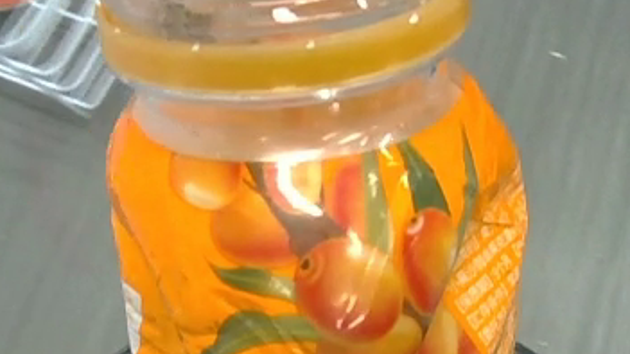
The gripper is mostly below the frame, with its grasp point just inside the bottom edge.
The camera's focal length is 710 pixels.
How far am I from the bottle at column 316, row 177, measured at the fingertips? 3.0 inches
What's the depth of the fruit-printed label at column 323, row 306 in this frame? 3.2 inches
